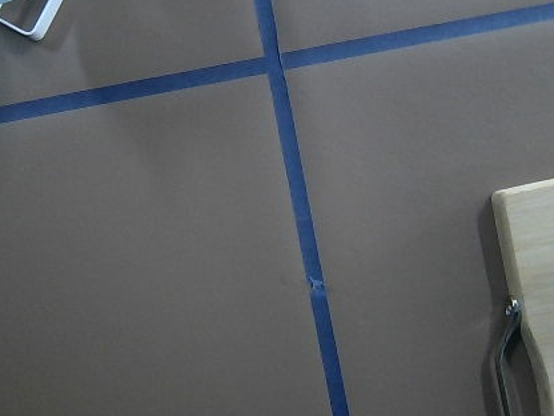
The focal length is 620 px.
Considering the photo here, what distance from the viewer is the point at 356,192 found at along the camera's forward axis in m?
0.369

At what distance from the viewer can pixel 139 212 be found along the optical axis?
1.193 ft

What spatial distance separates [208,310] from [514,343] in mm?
184

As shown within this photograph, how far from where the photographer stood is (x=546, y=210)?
358 mm

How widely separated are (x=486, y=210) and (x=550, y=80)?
0.085m

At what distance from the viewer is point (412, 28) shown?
369 mm

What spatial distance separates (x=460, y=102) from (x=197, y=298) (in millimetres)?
194

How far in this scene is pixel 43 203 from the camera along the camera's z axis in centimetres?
36.1

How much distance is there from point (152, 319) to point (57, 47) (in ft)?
0.554

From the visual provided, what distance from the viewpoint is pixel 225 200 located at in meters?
0.366

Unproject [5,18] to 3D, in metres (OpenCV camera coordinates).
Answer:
(-0.157, -0.110, 0.357)

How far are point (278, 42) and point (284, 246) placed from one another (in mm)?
120

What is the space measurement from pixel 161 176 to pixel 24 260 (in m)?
0.095

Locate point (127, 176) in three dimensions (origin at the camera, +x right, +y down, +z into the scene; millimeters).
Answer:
(-88, -18, 363)

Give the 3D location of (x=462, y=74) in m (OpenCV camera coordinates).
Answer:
(0.109, -0.079, 0.371)

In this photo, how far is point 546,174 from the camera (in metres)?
0.373

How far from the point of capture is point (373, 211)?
370 millimetres

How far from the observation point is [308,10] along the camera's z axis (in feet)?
1.201
